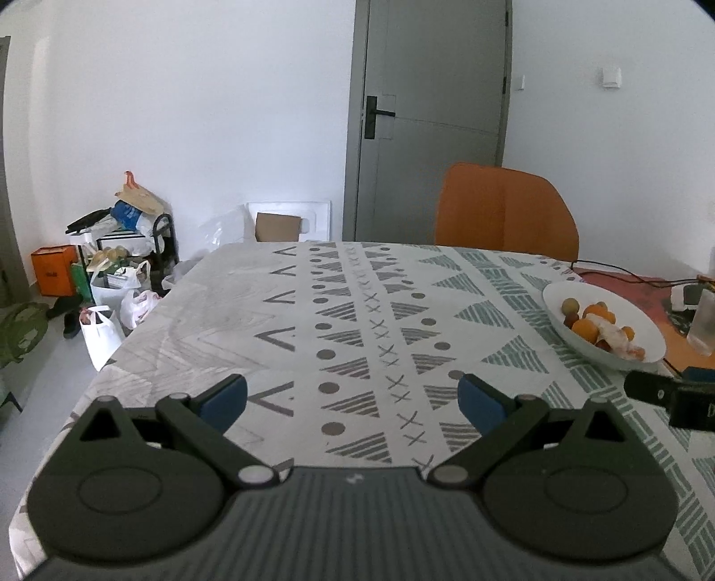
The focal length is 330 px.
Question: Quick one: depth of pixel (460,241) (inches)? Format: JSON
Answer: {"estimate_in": 31.8}

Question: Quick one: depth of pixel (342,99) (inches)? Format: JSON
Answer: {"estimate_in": 58.8}

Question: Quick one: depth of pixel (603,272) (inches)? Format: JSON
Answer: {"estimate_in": 23.8}

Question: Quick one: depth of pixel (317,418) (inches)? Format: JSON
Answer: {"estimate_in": 10.1}

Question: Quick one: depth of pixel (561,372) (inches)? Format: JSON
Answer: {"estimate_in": 12.4}

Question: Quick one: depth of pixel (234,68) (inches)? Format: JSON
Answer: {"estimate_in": 53.3}

